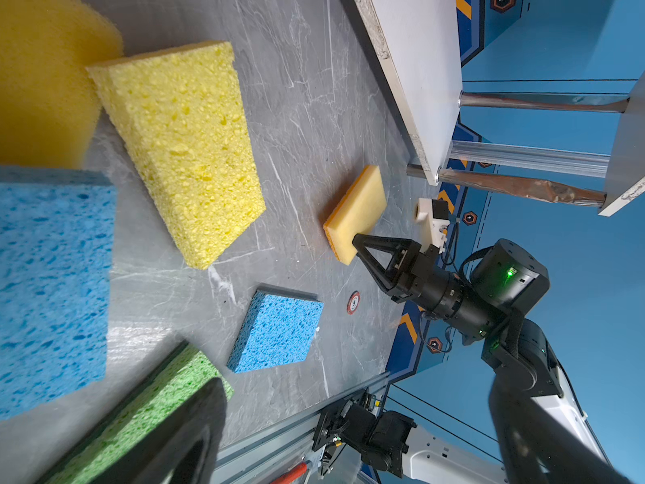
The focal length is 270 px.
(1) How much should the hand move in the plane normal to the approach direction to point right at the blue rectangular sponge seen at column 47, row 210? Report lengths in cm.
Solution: 11.9 cm left and 4.9 cm up.
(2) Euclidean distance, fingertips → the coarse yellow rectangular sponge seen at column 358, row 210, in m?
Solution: 0.282 m.
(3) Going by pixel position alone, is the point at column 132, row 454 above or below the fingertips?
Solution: Below.
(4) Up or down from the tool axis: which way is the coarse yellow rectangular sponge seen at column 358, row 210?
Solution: Down.
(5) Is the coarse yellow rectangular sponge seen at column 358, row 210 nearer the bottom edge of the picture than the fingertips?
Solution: No.
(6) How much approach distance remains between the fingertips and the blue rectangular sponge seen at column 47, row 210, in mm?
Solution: 38 mm.
